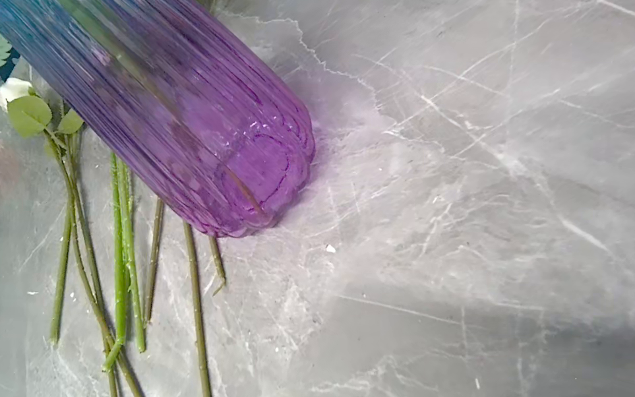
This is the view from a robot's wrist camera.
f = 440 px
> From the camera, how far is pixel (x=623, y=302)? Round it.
18 cm.
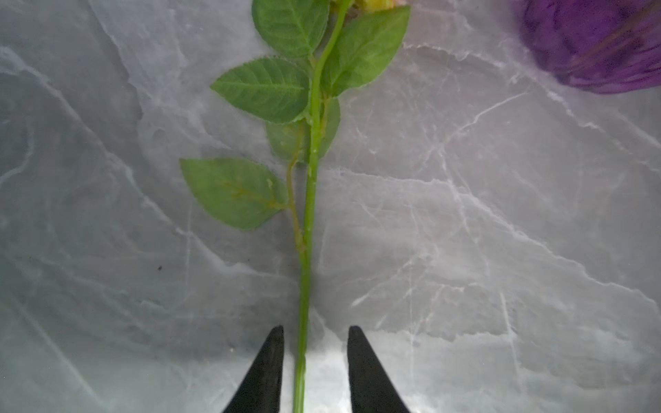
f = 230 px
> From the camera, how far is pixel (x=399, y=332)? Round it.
12 cm.
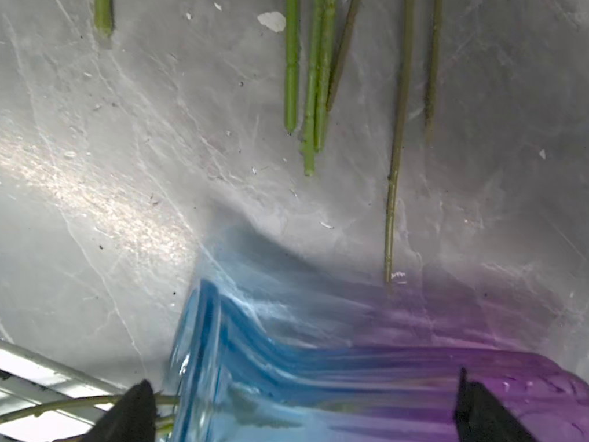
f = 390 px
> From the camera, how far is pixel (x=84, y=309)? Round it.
20 cm.
